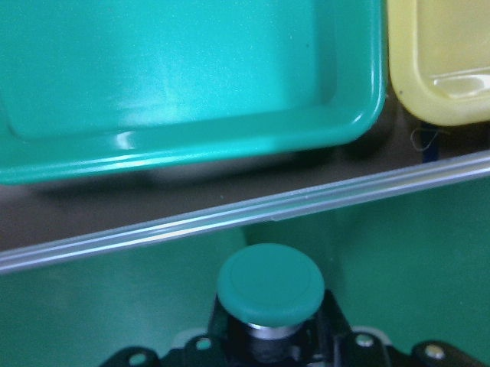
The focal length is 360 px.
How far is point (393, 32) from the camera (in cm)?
17.9
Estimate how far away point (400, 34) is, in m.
0.179
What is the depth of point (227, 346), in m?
0.129
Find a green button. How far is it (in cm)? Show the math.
Location: (271, 286)
Opposite edges: (217, 285), (324, 285)
Size in pixels = 324 − 217 = 107 px
True size ≈ 4.1 cm
Depth = focal length × true size ÷ size in pixels = 360 × 4.1 ÷ 107 = 13.8 cm
